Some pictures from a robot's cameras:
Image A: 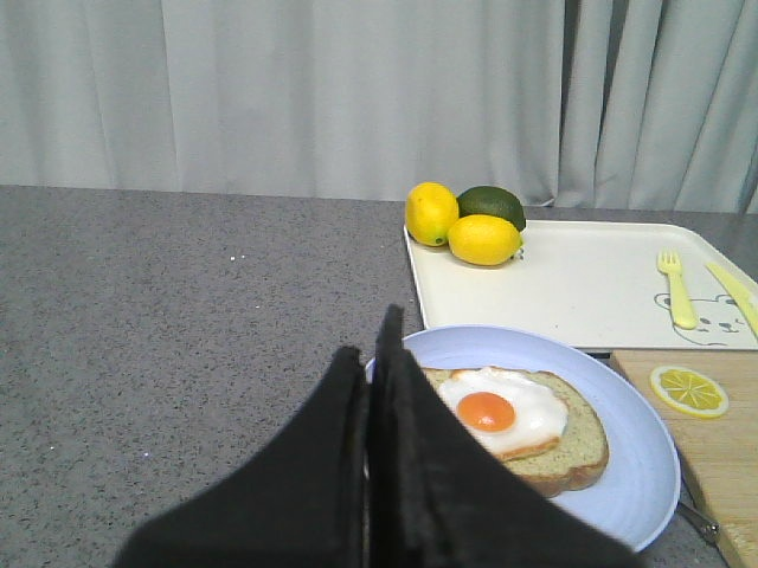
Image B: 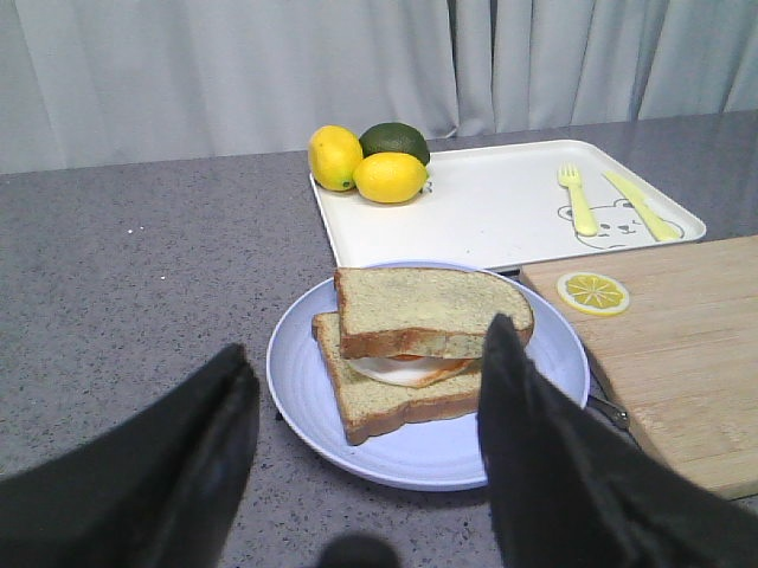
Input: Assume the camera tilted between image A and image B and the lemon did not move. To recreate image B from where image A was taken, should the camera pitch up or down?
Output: Down
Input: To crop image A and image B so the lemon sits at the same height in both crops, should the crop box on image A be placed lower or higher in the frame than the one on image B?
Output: Lower
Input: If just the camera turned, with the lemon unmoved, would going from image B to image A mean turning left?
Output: Yes
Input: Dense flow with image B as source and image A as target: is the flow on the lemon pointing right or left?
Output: Right
